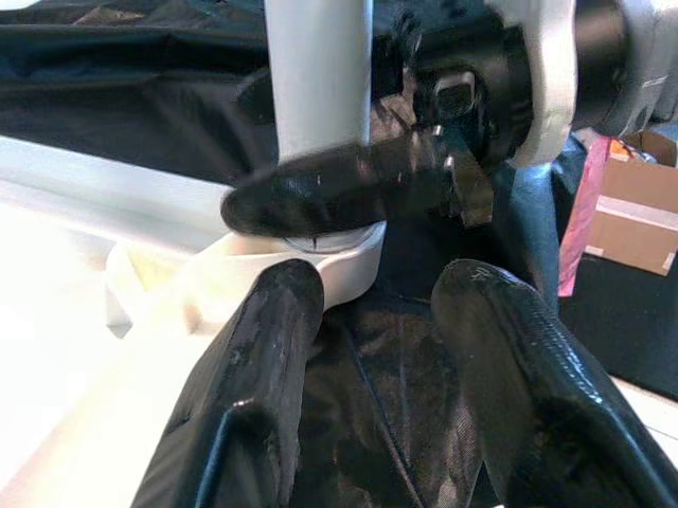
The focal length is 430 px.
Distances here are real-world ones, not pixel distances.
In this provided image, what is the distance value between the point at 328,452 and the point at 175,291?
0.09 meters

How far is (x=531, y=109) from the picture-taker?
127 millimetres

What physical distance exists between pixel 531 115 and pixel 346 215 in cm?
6.3

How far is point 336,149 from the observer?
135 mm

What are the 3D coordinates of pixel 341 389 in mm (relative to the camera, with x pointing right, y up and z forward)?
(-1, -58, 181)

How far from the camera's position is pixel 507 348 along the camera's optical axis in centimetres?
6.7

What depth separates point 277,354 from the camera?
0.07 meters

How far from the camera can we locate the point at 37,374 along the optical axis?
171 mm

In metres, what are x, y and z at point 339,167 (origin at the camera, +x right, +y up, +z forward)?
(-0.001, 0.026, 0.132)

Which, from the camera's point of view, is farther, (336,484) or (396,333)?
(396,333)

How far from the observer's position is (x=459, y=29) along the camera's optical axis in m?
0.12

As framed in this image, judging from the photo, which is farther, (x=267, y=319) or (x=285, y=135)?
(x=285, y=135)

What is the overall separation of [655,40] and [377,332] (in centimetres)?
14.5

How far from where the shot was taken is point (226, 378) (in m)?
0.06

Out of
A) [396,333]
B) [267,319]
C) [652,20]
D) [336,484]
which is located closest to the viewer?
[267,319]

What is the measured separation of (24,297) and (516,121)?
22.1 centimetres

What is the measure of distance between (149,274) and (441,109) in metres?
0.14

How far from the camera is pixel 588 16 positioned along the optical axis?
0.12m

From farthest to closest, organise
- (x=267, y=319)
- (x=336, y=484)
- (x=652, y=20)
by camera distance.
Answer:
(x=336, y=484) > (x=652, y=20) > (x=267, y=319)

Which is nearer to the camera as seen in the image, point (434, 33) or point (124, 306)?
point (434, 33)

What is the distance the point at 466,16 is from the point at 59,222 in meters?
0.19

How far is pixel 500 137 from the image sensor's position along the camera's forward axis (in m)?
0.13

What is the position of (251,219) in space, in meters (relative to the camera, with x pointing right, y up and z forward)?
(-0.031, 0.011, 0.145)
